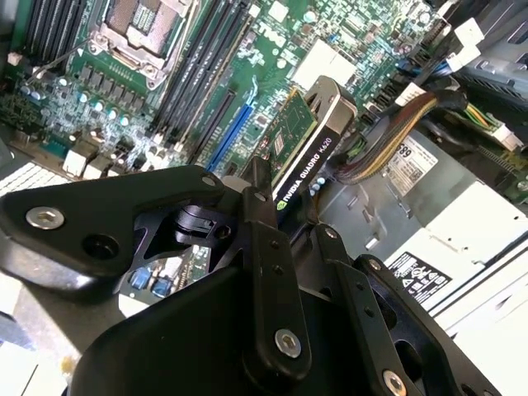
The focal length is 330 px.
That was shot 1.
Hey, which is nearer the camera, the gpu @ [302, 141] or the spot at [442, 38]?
The gpu @ [302, 141]
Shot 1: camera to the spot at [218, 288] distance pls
7.7 centimetres
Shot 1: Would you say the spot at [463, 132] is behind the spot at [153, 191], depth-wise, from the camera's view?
Yes
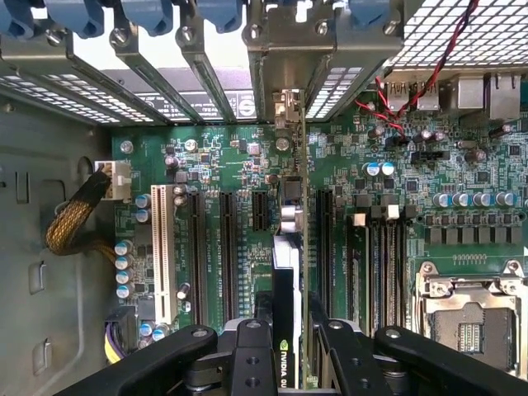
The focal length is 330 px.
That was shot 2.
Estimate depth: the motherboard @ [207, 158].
20.6 centimetres
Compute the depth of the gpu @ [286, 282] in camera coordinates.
14.2 centimetres
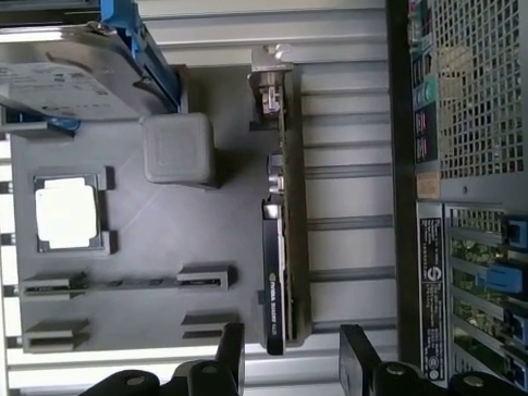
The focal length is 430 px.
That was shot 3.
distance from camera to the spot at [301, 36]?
32.5 centimetres
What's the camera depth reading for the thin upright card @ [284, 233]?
25.0 centimetres
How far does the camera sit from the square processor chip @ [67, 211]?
30.2 centimetres
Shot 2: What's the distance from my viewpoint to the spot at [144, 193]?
20.7 centimetres
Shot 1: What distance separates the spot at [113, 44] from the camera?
28.9 centimetres
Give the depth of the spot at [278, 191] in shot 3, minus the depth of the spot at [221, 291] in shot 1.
17.2 centimetres
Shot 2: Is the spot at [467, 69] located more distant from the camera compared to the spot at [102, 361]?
No
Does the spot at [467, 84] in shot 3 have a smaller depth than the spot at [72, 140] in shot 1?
Yes
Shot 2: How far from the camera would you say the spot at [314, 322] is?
12.3 centimetres
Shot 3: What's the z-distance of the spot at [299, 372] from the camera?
32.6 centimetres
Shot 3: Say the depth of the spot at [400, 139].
30.6 centimetres
